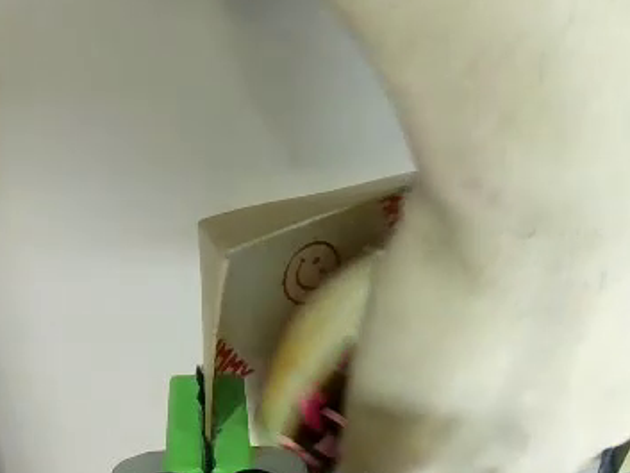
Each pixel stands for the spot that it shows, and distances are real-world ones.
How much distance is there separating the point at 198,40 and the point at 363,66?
3.26 inches

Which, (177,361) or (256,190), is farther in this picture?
(177,361)

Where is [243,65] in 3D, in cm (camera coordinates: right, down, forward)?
(-3.3, -8.2, 30.1)

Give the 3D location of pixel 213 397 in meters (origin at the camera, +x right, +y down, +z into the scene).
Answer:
(-0.020, 0.032, 0.126)

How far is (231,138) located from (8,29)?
12.2 centimetres

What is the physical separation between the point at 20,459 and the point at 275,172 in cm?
26.9

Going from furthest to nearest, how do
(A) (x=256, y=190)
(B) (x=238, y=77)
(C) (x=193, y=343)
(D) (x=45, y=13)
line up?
(C) (x=193, y=343), (A) (x=256, y=190), (B) (x=238, y=77), (D) (x=45, y=13)

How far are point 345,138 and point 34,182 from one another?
0.530 ft

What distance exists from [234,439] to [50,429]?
1.055ft

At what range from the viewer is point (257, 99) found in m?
0.311

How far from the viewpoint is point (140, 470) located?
108 millimetres

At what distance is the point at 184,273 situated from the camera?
35.1 centimetres

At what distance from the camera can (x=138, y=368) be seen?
37.6 cm

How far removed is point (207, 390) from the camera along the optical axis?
5.02 inches

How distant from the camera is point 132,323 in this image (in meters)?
0.360

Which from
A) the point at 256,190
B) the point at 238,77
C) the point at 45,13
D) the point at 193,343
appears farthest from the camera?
the point at 193,343

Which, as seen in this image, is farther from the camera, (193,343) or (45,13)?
(193,343)

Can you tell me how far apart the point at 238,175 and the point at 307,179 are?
0.037 m

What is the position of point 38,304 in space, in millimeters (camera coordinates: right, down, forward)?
(-155, 40, 340)

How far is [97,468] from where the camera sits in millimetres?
413

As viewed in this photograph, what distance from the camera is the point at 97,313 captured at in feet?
1.154

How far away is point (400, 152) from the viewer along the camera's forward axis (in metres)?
0.343

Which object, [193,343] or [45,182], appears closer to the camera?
[45,182]
